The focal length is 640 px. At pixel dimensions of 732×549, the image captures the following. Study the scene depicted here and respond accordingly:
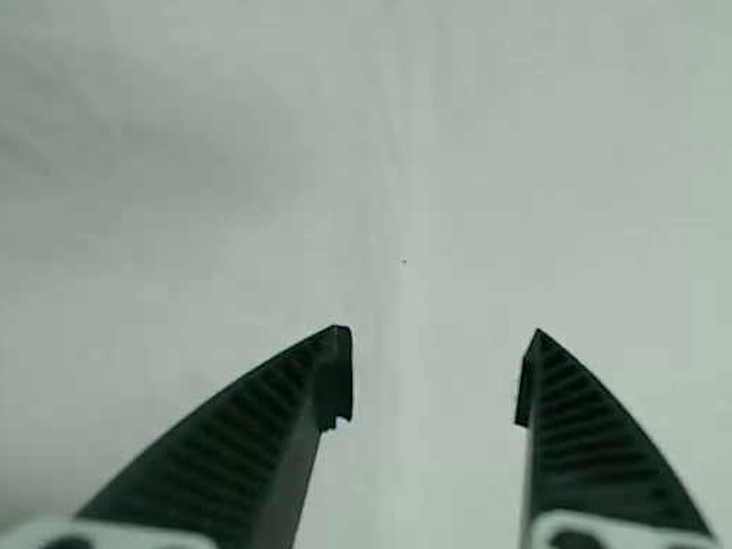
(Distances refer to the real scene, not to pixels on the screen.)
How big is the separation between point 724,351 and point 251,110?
180mm

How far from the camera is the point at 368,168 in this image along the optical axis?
0.678 feet

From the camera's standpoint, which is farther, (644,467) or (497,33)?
(497,33)

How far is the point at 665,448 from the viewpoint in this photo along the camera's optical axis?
228 millimetres

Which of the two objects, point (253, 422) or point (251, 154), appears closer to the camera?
point (253, 422)

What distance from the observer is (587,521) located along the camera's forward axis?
3.14 inches

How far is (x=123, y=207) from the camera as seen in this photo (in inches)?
8.11

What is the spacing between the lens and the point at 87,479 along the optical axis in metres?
0.222

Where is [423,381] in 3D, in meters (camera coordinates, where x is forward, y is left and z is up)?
(0.220, -0.020, -0.037)

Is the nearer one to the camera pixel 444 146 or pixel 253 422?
pixel 253 422

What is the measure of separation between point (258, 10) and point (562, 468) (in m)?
0.163

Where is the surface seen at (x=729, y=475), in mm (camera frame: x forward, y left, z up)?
(231, -131, -73)

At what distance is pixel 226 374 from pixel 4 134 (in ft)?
0.331

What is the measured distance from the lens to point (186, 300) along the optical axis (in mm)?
212

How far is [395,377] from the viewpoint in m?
0.220

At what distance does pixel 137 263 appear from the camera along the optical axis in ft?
0.687

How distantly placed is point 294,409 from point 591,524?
0.162ft

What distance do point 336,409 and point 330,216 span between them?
0.095 m

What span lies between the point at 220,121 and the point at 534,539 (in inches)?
6.41

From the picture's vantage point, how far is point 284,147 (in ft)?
0.671

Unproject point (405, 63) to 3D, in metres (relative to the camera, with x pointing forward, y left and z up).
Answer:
(0.201, -0.013, 0.067)
